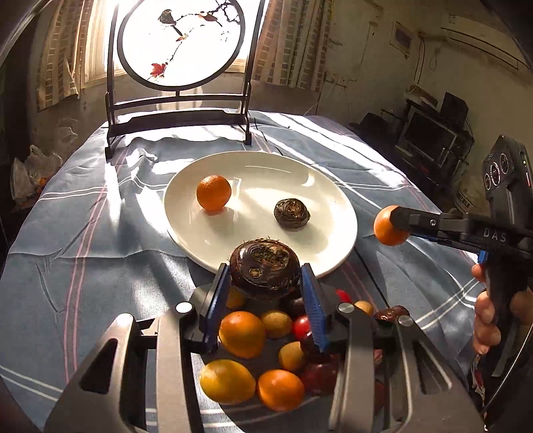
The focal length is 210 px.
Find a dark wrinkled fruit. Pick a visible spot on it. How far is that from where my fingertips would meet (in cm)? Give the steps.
Where the fingertips would meet: pixel (264, 272), depth ≈ 13.1 cm
Dark wrinkled fruit: pixel (263, 266), depth ≈ 11.3 cm
Forward = object depth − fingertip depth = 11.3 − 13.1 = -1.8 cm
Right of the fingertips ≈ 0.0 cm
Down from the fingertips ≈ -0.8 cm
Straight-line distance = √(forward² + right² + down²) = √((-1.8)² + 0.0² + (-0.8)²) = 2.0 cm
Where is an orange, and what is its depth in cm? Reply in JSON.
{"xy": [280, 390], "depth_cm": 10.8}
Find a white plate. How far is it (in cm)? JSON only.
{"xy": [260, 178], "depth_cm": 34.0}
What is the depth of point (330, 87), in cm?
112.4
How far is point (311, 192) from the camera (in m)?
0.333
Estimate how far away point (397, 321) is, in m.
0.064
